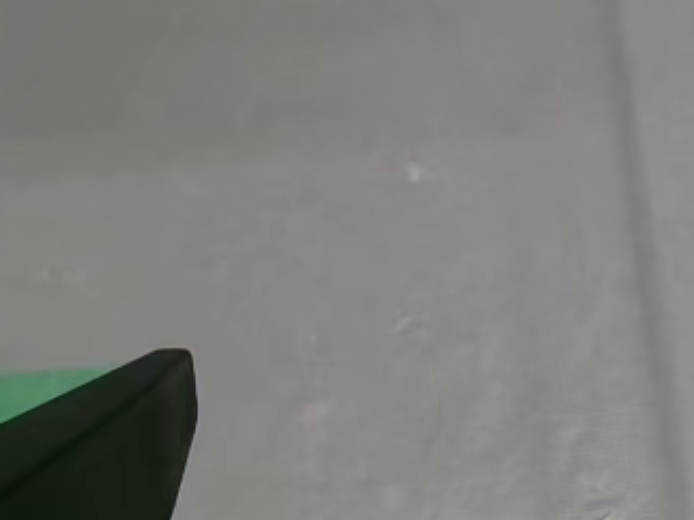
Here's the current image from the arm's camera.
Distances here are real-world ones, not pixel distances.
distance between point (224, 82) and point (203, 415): 4 in
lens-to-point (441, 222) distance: 10 in
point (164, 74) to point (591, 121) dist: 5 in
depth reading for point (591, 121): 10 in
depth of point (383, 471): 10 in
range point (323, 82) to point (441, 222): 2 in
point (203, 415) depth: 10 in
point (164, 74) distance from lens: 11 in
